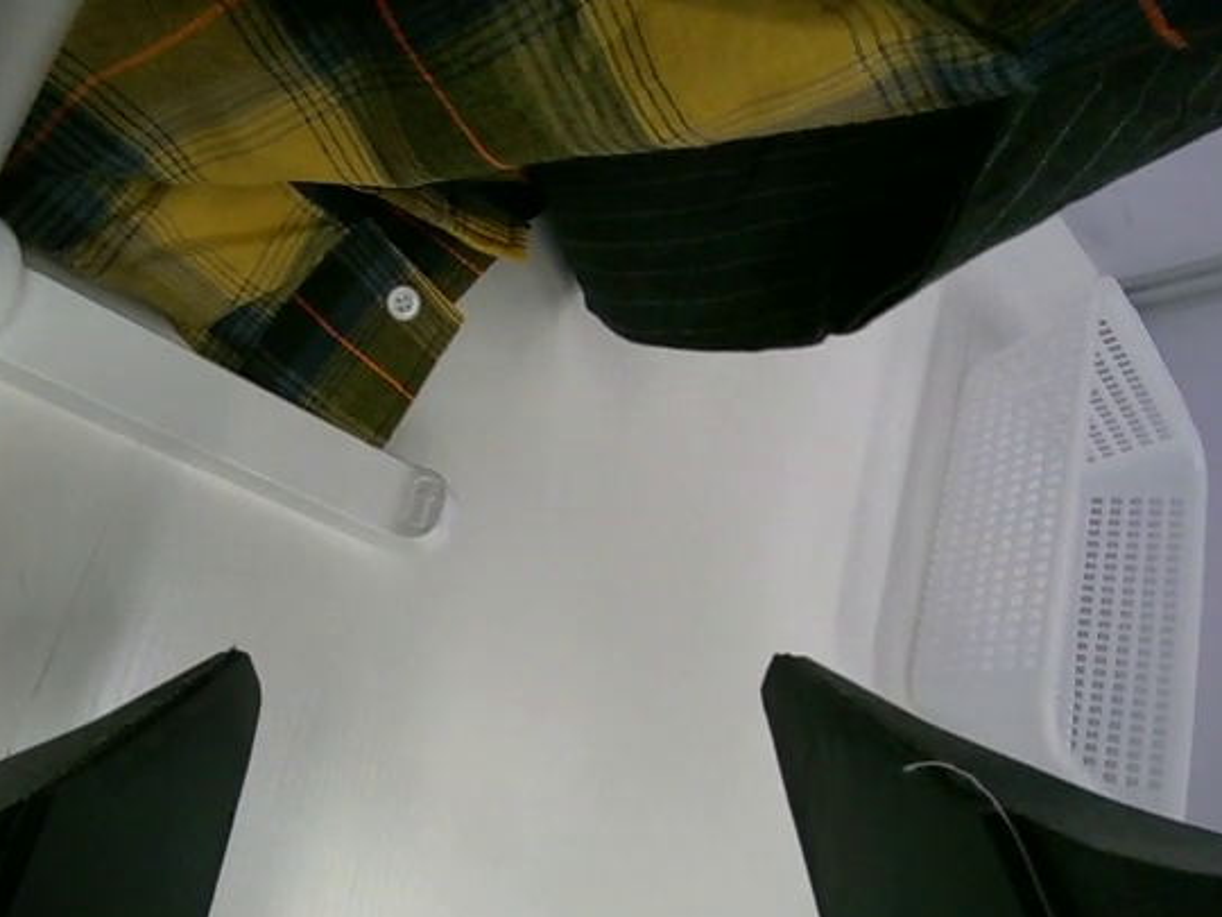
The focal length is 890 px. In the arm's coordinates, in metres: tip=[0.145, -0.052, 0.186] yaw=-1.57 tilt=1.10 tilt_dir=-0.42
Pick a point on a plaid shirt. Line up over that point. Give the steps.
Plaid shirt: at (247, 164)
Spot straight below the gripper: (171, 641)
Offset right in the image ~ -0.009 m (as if seen from straight overhead; perspective puts the point's pixel right of the landing spot)
Offset up in the image ~ 0.131 m
Image right, in the arm's axes = (cos(yaw), sin(yaw)) = (cos(-1.57), sin(-1.57)) = (0.001, -1.000)
Image up, in the arm's axes = (-sin(yaw), cos(yaw)) = (1.000, 0.001)
Move = offset right * image right + offset up * image up = -0.009 * (0.001, -1.000) + 0.131 * (1.000, 0.001) = (0.131, 0.009) m
Goal = tip + move = (0.145, -0.052) + (0.131, 0.009) = (0.276, -0.043) m
Distance to move = sqrt(0.131**2 + 0.009**2) = 0.131 m
Already lined up (within 0.02 m)? 0.131 >= 0.02, so no
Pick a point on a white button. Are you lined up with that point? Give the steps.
White button: at (403, 304)
Spot straight below the gripper: (171, 641)
Offset right in the image ~ 0.069 m
Offset up in the image ~ 0.124 m
Image right, in the arm's axes = (cos(yaw), sin(yaw)) = (cos(-1.57), sin(-1.57)) = (0.001, -1.000)
Image up, in the arm's axes = (-sin(yaw), cos(yaw)) = (1.000, 0.001)
Move = offset right * image right + offset up * image up = 0.069 * (0.001, -1.000) + 0.124 * (1.000, 0.001) = (0.124, -0.069) m
Goal = tip + move = (0.145, -0.052) + (0.124, -0.069) = (0.269, -0.121) m
Distance to move = sqrt(0.124**2 + (-0.069)**2) = 0.142 m
Lined up (within 0.02 m)? 0.142 >= 0.02, so no
